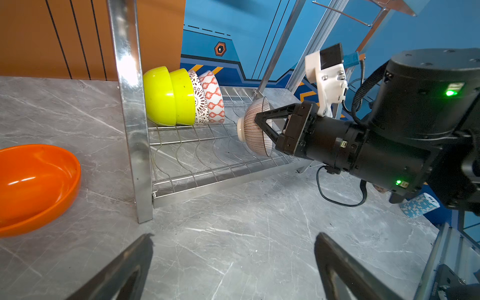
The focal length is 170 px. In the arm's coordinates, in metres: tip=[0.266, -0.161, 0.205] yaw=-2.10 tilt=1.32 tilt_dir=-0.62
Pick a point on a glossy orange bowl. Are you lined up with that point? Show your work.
Glossy orange bowl: at (40, 172)
Spot straight below the gripper: (186, 299)
Offset right in the picture: about -0.227 m
Offset up in the picture: about 0.111 m
Picture right, in the arm's axes = (cos(yaw), sin(yaw)) = (cos(-2.10), sin(-2.10)) = (-0.505, -0.863)
Picture up, in the arm's axes = (-sin(yaw), cos(yaw)) = (0.863, -0.505)
Move = offset right * picture right + offset up * picture up = -0.227 * (-0.505, -0.863) + 0.111 * (0.863, -0.505) = (0.210, 0.140) m
New position = tip + move = (0.266, -0.161) + (0.210, 0.140) = (0.476, -0.021) m
Length of the move = sqrt(0.210^2 + 0.140^2) = 0.252 m
Lined up (within 0.02 m)? 0.252 >= 0.02, so no
